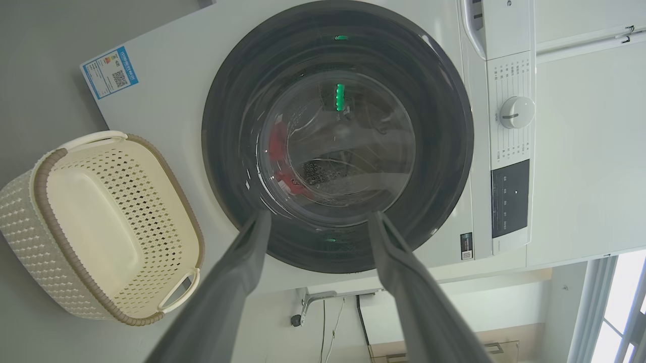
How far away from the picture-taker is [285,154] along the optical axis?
51.6 cm

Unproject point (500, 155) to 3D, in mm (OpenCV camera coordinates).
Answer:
(330, -71, 453)

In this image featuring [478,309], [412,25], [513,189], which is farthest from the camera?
[478,309]

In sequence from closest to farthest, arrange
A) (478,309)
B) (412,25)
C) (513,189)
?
(412,25)
(513,189)
(478,309)

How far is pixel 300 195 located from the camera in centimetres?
53.7

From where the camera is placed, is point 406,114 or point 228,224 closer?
point 406,114

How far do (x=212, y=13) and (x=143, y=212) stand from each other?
41.5 centimetres

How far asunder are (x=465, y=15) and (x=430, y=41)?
0.231 ft

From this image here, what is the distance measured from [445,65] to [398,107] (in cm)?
10.0

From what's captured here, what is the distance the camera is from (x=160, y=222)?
52.4 centimetres

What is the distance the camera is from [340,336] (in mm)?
2148

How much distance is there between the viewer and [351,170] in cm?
52.2

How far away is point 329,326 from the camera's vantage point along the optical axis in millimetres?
1880

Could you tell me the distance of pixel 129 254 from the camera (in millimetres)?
476

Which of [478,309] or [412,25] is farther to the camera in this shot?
[478,309]

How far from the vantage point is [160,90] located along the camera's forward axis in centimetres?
47.3

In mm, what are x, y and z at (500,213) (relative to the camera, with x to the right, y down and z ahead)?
(360, 40, 494)

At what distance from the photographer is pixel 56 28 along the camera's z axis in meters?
0.387

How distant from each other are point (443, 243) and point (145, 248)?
0.630 metres

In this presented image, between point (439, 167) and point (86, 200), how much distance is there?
24.73 inches

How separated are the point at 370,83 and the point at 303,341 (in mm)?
1370

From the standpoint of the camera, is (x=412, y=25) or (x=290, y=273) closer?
(x=412, y=25)

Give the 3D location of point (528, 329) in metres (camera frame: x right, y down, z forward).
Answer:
(2.694, 1.800, 3.125)
